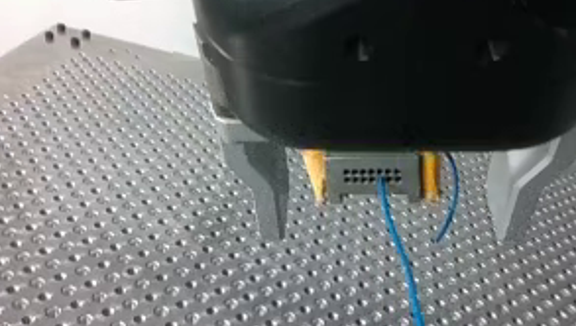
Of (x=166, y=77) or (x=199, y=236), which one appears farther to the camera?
(x=166, y=77)

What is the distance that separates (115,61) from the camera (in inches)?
28.05

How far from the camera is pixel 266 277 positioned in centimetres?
43.6

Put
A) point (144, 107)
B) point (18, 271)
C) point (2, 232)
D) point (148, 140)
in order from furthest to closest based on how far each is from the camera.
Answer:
point (144, 107), point (148, 140), point (2, 232), point (18, 271)

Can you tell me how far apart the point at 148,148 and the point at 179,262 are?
160 mm

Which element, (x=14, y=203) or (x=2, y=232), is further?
(x=14, y=203)

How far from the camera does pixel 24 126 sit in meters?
0.56

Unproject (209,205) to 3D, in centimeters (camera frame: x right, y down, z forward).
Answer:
(-6.5, 3.5, 50.1)

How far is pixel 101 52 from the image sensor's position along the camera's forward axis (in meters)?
0.73

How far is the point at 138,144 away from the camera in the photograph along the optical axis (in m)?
0.57

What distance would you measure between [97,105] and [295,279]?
0.30m

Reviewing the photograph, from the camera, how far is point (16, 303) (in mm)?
383

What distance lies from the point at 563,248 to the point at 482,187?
105 mm

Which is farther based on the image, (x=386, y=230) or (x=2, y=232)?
(x=386, y=230)

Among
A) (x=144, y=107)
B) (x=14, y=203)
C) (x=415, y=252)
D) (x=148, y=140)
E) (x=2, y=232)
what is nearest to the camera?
(x=2, y=232)

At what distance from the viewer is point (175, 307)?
1.302 ft

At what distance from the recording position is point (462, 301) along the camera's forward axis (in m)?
0.45

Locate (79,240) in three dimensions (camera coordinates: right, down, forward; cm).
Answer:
(-14.7, 5.5, 43.9)

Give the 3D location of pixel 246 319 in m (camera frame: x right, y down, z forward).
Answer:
(-0.028, 0.105, 0.401)

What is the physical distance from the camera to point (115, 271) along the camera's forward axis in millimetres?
417

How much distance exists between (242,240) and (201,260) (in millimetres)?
42

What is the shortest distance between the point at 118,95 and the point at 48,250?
9.98 inches

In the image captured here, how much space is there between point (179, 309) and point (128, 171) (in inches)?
6.64
